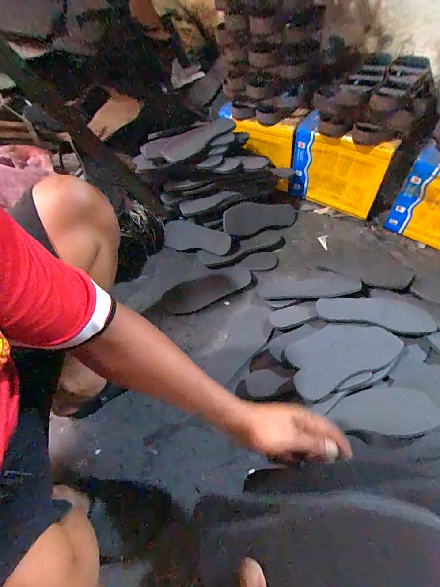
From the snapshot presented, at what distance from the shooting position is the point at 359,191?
0.794 metres

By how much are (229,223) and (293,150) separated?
0.880 feet

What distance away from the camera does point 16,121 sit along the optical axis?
77.1 cm

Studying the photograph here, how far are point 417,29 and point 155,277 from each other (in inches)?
35.75

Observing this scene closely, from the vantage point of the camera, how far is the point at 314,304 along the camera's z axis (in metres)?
0.660

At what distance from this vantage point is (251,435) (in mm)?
342

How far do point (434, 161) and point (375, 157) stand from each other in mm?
133

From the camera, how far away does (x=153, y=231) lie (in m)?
0.846

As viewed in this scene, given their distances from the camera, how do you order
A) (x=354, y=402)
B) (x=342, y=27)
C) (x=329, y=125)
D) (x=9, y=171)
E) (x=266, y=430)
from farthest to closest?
(x=342, y=27)
(x=329, y=125)
(x=9, y=171)
(x=354, y=402)
(x=266, y=430)

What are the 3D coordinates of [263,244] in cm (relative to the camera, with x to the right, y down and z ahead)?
(12.6, -14.2, 81.3)

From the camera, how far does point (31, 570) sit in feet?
0.673

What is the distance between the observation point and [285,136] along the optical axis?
0.831m

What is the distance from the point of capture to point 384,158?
67.8 centimetres

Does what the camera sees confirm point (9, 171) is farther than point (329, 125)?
No

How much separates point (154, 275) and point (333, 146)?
0.605 metres

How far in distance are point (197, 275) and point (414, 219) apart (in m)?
0.597

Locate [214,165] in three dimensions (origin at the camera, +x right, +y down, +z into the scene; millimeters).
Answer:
(-13, -337, 731)

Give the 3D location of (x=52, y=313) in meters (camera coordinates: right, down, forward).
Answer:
(-0.161, 0.019, 0.268)

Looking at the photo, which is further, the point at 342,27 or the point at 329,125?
the point at 342,27

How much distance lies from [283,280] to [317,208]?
0.293m

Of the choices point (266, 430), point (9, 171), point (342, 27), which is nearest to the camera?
point (266, 430)

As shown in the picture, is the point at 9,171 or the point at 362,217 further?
the point at 362,217

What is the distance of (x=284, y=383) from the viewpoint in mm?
563
